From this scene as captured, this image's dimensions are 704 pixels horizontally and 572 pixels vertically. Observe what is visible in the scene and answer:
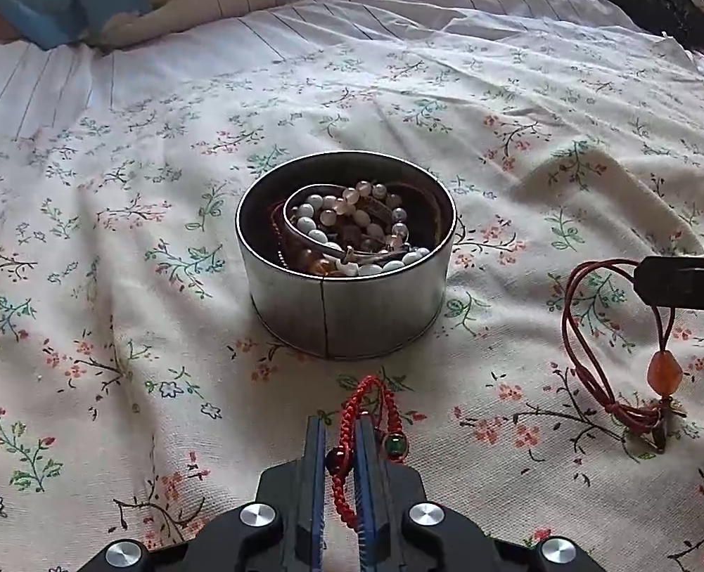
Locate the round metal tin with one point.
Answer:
[346, 258]

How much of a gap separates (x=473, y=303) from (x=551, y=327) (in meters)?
0.040

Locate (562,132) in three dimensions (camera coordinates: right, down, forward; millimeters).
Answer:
(151, -112, 271)

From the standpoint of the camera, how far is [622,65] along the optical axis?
48.1 centimetres

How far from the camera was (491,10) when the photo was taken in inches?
26.13

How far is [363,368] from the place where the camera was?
7.15 inches

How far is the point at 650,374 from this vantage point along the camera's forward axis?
148 millimetres

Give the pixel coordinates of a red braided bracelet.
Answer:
(348, 427)

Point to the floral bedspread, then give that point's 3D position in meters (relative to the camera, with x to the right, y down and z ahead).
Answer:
(54,300), at (-0.181, 0.005, 0.220)

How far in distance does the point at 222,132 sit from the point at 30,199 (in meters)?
0.174

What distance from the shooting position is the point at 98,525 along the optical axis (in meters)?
0.127

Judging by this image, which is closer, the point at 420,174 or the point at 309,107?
the point at 420,174

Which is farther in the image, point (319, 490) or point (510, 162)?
point (510, 162)

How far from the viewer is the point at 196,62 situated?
21.33 inches

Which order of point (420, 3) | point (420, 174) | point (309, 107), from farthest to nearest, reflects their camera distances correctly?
1. point (420, 3)
2. point (309, 107)
3. point (420, 174)

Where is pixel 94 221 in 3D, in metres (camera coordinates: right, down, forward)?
(-0.176, -0.048, 0.260)

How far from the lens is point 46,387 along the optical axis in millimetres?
173

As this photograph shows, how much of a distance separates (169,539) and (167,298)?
0.393ft

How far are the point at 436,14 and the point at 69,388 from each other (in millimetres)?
721

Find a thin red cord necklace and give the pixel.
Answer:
[592,321]

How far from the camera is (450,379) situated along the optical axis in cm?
17.4
